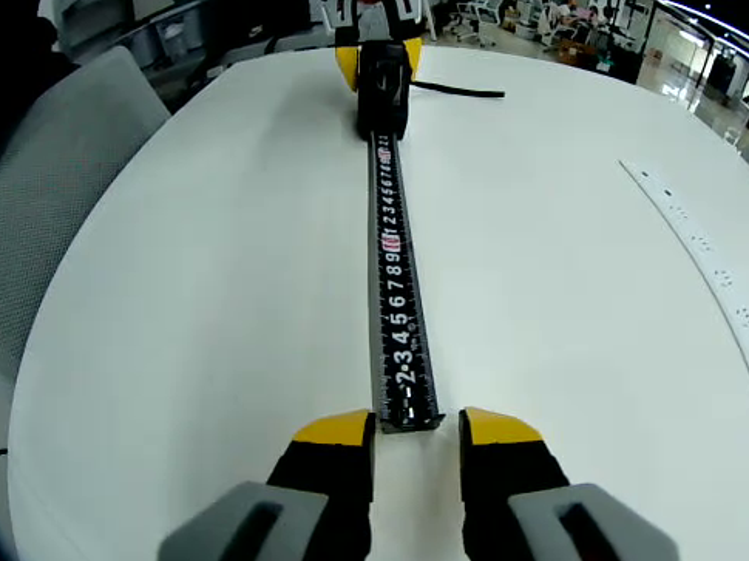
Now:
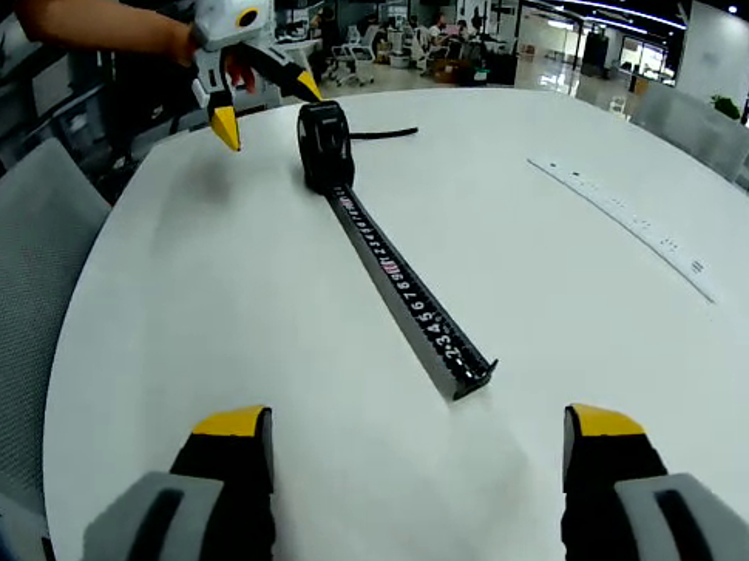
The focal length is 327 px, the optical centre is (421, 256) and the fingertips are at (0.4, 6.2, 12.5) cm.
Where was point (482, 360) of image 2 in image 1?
[433, 400]
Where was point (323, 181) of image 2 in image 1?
[370, 126]
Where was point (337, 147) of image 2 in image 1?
[389, 91]
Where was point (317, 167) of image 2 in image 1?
[365, 109]
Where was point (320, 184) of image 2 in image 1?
[366, 129]
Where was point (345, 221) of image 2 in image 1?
[372, 175]
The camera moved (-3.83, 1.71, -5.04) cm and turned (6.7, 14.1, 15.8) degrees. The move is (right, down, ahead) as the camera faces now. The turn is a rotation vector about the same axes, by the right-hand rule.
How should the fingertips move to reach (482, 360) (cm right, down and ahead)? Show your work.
Match in image 1: (433, 400)
Lens distortion: small
Without the rotation = (433, 400) rotated by (-6.7, -14.1, -15.8) degrees = (398, 451)
Disparity in y = 451 - 360 = 91 px
Pixels from centre = 451 - 256 = 195 px
Depth = (focal length × move down - pixels from centre × move ahead) / disparity = (327 × 1.71 - 195 × (-5.04)) / 91 = (559.17 - (-982.8)) / 91 = 1541.97 / 91 = 16.9 cm
Right of the camera ≈ 3.3 cm
Down from the camera ≈ 5.6 cm
From the fingertips = (right, down, depth) - fingertips = (3.3, 5.6, 16.9) - (0.4, 6.2, 12.5) = (2.9, -0.6, 4.4) cm
Between the fingers? no
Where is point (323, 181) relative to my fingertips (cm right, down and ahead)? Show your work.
Match in image 1: (370, 126)
Lens distortion: small
Without the rotation = (370, 126) rotated by (-6.7, -14.1, -15.8) degrees = (256, 190)
Disparity in x = 256 - 323 = -67 px
Pixels from centre = 256 - 421 = -165 px
Depth = (focal length × move right - pixels from centre × move ahead) / disparity = (327 × (-3.83) - (-165) × (-5.04)) / (-67) = (-1252.41 - 831.6) / (-67) = -2084.01 / (-67) = 31.1 cm
Right of the camera ≈ -9.7 cm
Down from the camera ≈ -7.5 cm
From the fingertips = (right, down, depth) - fingertips = (-9.7, -7.5, 31.1) - (0.4, 6.2, 12.5) = (-10.1, -13.7, 18.6) cm
Between the fingers? no
